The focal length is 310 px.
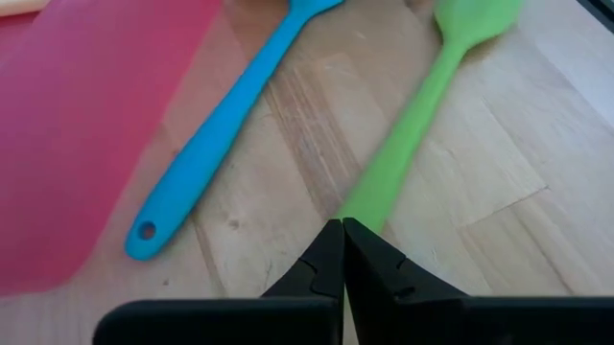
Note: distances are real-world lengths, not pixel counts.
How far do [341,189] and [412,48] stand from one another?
6.8 centimetres

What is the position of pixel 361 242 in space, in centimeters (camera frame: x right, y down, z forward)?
(1.4, 1.8, 8.5)

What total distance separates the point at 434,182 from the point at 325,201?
0.119 ft

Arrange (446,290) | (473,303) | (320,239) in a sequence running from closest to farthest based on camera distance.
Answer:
1. (473,303)
2. (446,290)
3. (320,239)

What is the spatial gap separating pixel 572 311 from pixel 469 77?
0.10 meters

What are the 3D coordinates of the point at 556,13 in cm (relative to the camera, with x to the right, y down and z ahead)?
(10.7, -7.0, 13.3)

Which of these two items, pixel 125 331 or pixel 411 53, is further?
pixel 411 53

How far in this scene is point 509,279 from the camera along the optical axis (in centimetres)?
9.1

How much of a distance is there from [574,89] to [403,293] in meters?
0.11

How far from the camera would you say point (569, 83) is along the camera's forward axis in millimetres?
115

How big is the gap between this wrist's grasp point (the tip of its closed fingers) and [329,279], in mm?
45

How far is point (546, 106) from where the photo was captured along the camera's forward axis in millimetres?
111

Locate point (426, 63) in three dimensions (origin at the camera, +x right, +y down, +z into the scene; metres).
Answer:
(0.046, -0.044, 0.122)

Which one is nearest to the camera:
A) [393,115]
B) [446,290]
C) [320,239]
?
[446,290]

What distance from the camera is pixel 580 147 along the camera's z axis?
0.11 m

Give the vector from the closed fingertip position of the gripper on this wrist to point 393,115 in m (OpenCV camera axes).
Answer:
(0.021, -0.041, 0.004)

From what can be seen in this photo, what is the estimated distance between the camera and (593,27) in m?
0.13

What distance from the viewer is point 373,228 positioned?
94mm

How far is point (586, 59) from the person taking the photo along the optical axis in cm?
12.0

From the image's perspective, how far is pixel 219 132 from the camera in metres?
0.11

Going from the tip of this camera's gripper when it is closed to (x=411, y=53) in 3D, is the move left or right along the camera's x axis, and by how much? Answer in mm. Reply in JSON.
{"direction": "right", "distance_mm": 31}

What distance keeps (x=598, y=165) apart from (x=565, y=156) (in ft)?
0.04

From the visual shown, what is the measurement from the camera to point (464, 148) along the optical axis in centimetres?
10.6

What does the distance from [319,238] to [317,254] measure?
12 millimetres

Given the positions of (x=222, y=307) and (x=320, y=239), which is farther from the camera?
(x=320, y=239)

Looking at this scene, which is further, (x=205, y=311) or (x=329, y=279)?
(x=329, y=279)
